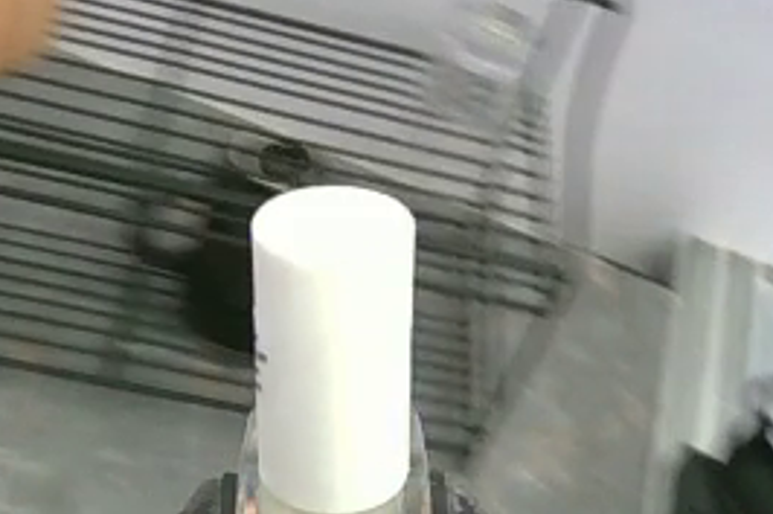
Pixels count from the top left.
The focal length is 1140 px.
Which is narrower in reality: the white cap at (335, 248) or the polish bottle?
The white cap.
With respect to the image's vertical axis, is the white cap at (335, 248) displaced down or up from the polish bottle?
Up.
